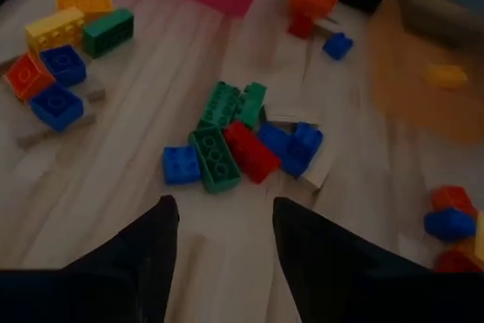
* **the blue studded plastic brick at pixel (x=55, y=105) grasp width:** 1.4 in
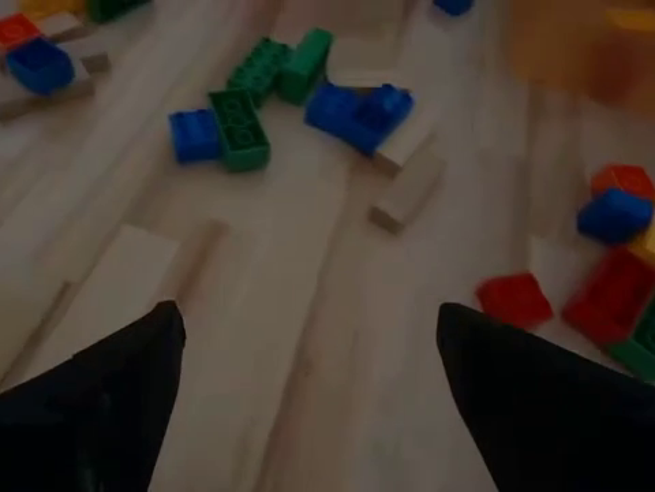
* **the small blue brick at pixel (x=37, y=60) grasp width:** 1.6 in
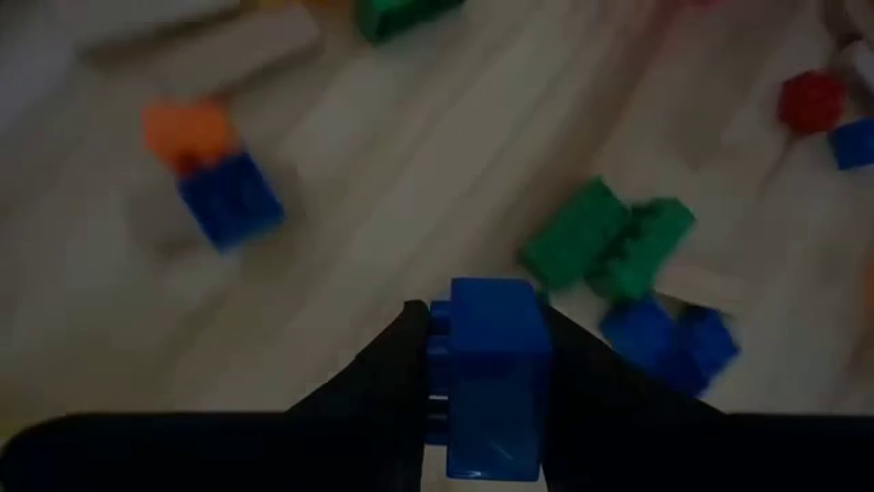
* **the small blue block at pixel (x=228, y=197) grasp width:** 1.2 in
